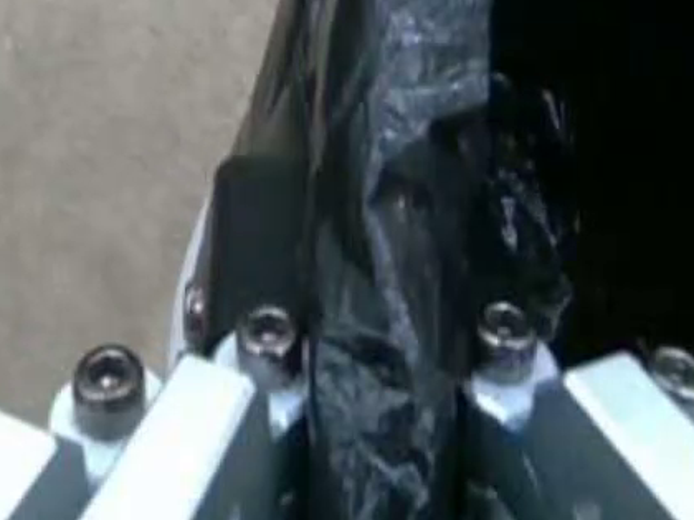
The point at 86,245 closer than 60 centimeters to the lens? Yes.
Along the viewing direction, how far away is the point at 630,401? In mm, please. Approximately 87 millimeters.
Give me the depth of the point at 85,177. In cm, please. Approximately 41.2 centimeters.
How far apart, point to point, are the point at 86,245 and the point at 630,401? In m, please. Approximately 0.356 meters.
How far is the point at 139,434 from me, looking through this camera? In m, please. Approximately 0.081 meters.
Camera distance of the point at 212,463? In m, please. Approximately 0.079 meters.
